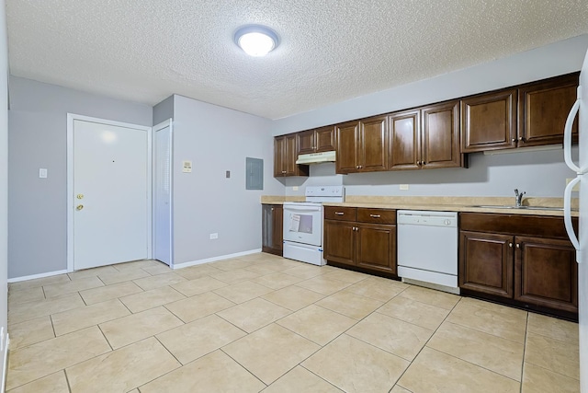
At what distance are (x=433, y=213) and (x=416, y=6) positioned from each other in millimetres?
1911

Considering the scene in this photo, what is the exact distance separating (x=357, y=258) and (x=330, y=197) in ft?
3.95

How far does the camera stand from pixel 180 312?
2434 mm

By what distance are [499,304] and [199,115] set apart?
426 centimetres

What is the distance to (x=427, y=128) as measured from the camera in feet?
10.7

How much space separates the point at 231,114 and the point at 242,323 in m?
3.33

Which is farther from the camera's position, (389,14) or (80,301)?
(80,301)

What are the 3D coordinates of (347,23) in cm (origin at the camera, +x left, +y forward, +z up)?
(-44, 224, 141)

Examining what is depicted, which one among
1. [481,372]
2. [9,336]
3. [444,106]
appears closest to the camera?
[481,372]

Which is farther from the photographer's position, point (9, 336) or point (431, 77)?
point (431, 77)

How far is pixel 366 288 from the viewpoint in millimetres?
3049

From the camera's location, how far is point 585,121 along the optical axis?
1164 millimetres

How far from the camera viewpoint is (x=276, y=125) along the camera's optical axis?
5.14m

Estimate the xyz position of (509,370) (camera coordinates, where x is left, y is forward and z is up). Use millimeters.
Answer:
(-1298, 1657, -1046)

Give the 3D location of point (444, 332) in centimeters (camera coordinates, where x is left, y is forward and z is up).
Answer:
(-114, 209, -103)

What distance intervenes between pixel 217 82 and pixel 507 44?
3048 millimetres

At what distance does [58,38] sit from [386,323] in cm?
375

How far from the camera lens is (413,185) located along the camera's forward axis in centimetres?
368

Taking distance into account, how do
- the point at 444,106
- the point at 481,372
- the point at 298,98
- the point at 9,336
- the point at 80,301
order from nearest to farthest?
the point at 481,372
the point at 9,336
the point at 80,301
the point at 444,106
the point at 298,98

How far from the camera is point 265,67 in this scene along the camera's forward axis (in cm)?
301

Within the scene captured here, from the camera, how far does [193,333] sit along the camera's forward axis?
6.81ft

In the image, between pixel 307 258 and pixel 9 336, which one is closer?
pixel 9 336

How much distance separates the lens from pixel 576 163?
113 inches
